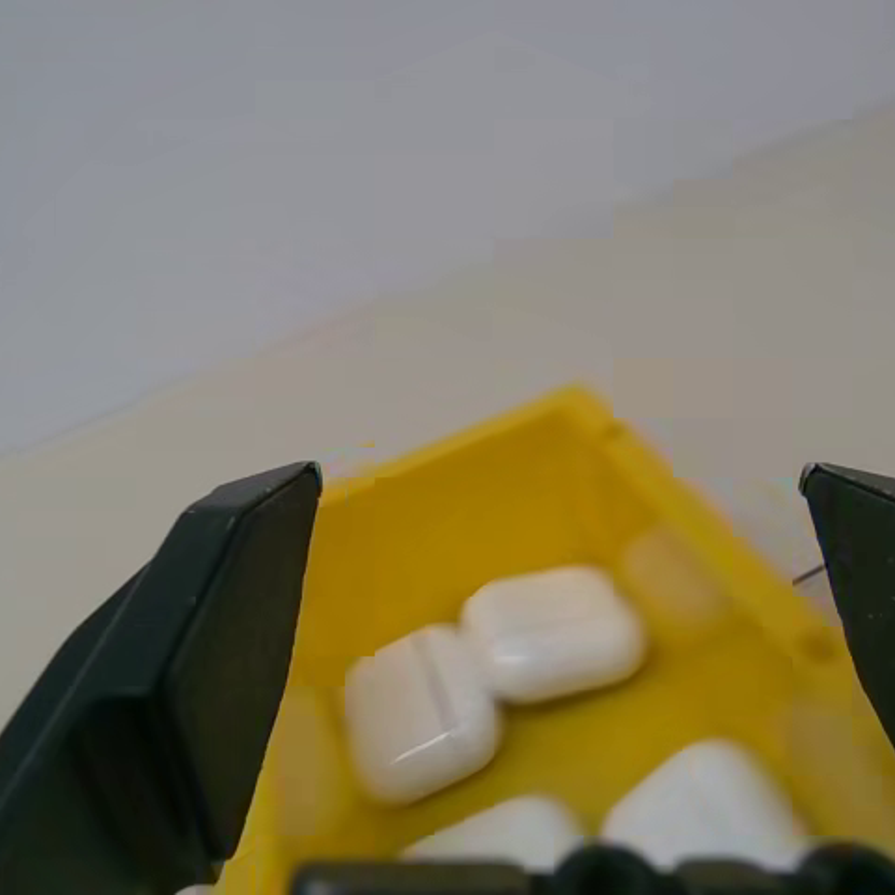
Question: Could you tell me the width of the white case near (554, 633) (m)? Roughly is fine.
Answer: About 0.05 meters.

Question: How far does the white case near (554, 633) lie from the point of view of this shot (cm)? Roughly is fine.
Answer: Maybe 21 centimeters.

